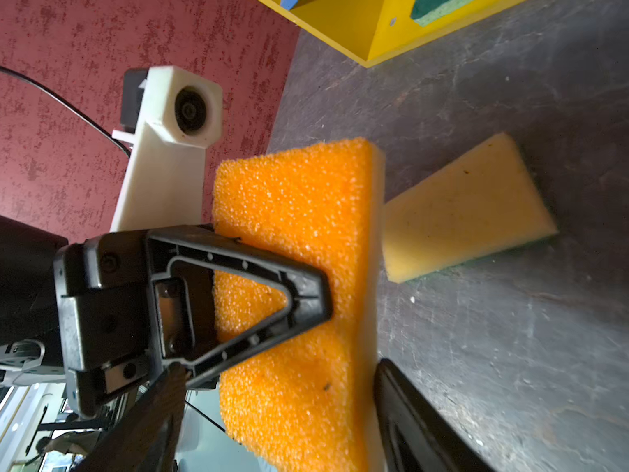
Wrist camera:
(1) When pixel columns are numbered from the left, which object has the smaller column index, the yellow-faced sponge at (466, 209) or the orange sponge at (295, 201)?
Solution: the orange sponge
(2) If the camera wanted to lean toward the yellow-faced sponge at (466, 209), which way would it lean, left or right?
Solution: right
